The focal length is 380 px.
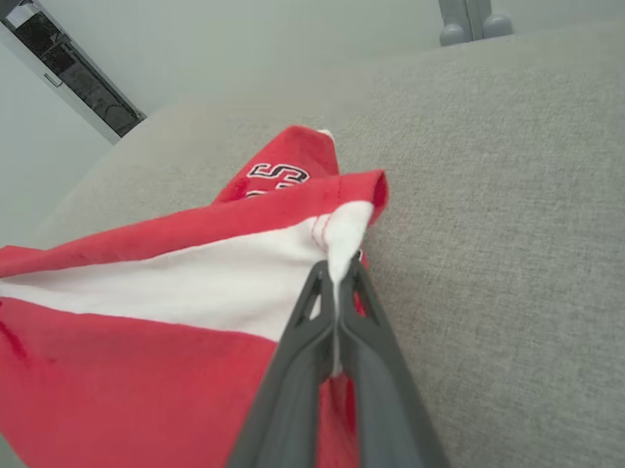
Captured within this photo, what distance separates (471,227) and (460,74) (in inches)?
5.76

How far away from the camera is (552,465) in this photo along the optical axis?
112 millimetres

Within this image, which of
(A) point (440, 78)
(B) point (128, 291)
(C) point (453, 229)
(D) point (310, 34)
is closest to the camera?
(C) point (453, 229)

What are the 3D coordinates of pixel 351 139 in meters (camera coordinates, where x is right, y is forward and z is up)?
(0.028, 0.271, 0.068)

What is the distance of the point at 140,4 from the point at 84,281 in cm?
87.6

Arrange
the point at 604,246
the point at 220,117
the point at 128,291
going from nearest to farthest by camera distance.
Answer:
the point at 604,246 < the point at 128,291 < the point at 220,117

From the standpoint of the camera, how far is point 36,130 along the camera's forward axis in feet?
2.889

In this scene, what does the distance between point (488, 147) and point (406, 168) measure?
0.046m

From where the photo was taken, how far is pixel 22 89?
0.847m

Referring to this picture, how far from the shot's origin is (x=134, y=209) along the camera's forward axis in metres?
0.374

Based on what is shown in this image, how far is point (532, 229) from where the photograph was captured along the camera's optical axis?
0.532 ft

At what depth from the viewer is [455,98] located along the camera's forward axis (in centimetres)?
24.9

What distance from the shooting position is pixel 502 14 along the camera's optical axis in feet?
1.780

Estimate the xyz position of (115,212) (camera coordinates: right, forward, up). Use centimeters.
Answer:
(-20.4, 39.4, 2.2)

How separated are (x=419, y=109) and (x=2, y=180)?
3.189ft

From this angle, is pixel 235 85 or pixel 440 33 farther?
pixel 235 85

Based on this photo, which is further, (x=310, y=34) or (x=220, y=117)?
(x=310, y=34)

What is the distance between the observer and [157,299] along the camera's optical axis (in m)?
0.194

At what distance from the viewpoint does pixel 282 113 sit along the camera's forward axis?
0.356m

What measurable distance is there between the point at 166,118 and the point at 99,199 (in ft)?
0.510

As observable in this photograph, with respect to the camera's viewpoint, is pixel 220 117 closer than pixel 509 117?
No

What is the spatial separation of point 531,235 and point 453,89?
0.141 m

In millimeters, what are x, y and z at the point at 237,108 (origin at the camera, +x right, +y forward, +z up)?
(-83, 422, 140)
